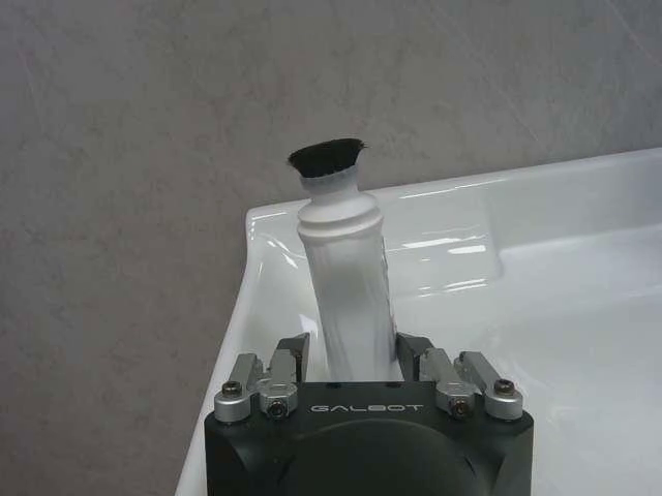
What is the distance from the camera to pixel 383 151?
0.361m

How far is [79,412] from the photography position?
0.467 m

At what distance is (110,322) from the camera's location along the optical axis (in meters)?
0.419

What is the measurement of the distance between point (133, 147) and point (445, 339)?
30.0 cm

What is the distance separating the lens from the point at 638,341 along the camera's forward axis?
0.902 feet

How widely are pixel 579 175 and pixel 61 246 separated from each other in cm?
48.1

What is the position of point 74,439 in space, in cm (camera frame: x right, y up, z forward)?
(-31.0, -22.5, 48.3)

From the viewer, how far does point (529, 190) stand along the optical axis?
0.357 metres

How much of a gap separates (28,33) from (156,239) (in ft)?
0.607

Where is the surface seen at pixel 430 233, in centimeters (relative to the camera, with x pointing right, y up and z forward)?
(8.5, 1.7, 35.3)

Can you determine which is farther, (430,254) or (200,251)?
(200,251)

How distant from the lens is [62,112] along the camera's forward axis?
334mm

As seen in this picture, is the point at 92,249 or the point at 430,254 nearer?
the point at 430,254

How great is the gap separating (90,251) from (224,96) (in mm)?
198

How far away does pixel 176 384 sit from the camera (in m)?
0.456

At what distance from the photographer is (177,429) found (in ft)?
1.593

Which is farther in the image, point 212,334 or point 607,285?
point 212,334

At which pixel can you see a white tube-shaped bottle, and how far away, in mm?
(350, 289), 180 mm
